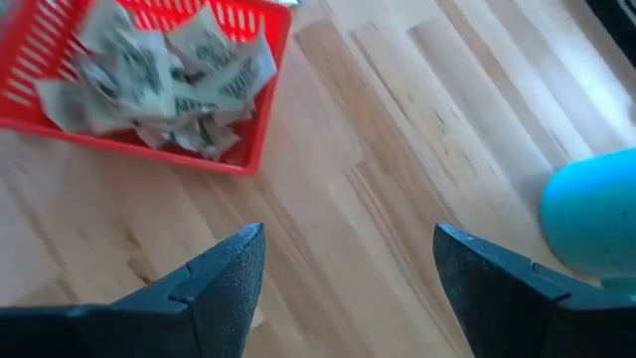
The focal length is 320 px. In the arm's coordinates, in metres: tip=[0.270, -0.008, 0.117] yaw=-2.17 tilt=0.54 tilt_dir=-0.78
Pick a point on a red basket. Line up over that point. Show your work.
Red basket: pixel (38, 41)
Spot straight below the gripper: (318, 236)
Gap right in the picture ≈ -0.177 m
Gap up in the picture ≈ 0.116 m
Picture right, in the arm's axes = (cos(yaw), sin(yaw)) = (cos(-2.17), sin(-2.17)) = (-0.564, -0.826)
Picture up, in the arm's axes = (-sin(yaw), cos(yaw)) = (0.826, -0.564)
Move = gap right × picture right + gap up × picture up = -0.177 × (-0.564, -0.826) + 0.116 × (0.826, -0.564) = (0.196, 0.081) m
Target = tip + move = (0.270, -0.008) + (0.196, 0.081) = (0.466, 0.073) m
Distance to move = √(0.196² + 0.081²) = 0.212 m
Lined up before the move (within 0.02 m)? 0.212 ≥ 0.02, so no
